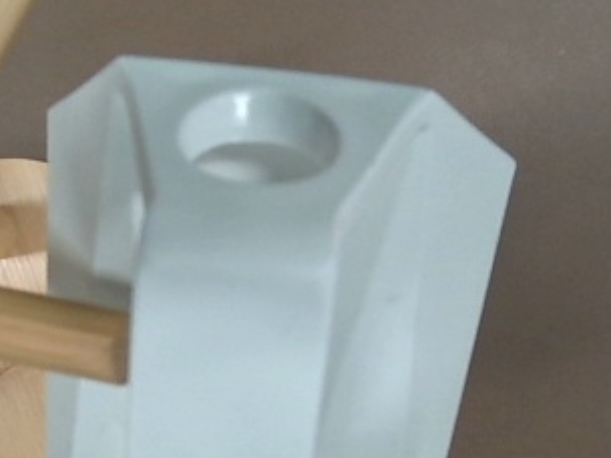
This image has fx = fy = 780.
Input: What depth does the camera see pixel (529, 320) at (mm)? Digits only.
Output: 403
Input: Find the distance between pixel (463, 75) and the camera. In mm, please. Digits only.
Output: 399
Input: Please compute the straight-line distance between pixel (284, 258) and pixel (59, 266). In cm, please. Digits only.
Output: 3.9
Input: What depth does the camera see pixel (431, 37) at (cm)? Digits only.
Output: 39.7
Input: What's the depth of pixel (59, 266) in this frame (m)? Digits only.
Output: 0.112
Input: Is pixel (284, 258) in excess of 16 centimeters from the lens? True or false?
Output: false
